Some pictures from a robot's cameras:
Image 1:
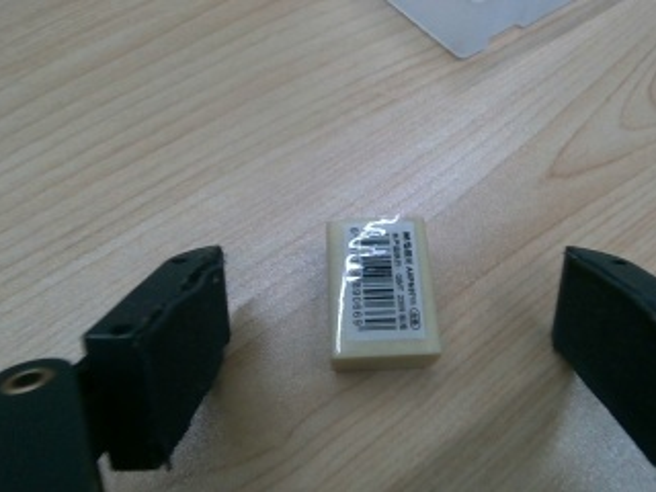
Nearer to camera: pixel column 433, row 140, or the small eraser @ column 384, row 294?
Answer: small eraser @ column 384, row 294
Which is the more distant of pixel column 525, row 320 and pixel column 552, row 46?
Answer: pixel column 552, row 46
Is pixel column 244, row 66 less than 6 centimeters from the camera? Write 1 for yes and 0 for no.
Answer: 0
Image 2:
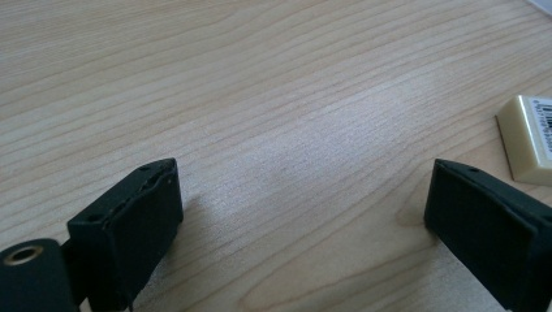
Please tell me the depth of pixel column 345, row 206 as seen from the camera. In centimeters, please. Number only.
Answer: 10.3
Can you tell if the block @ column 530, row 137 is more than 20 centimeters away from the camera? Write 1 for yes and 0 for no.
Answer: 0
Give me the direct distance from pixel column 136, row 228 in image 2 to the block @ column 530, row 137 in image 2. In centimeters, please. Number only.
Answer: 13.3
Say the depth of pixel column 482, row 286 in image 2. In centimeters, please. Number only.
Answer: 9.0
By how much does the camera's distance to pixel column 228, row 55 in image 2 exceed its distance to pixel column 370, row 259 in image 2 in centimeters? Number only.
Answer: 4.3
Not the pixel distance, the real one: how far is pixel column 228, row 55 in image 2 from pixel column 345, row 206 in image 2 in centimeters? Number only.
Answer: 8.9
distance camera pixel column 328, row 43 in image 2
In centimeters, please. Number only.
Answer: 14.1
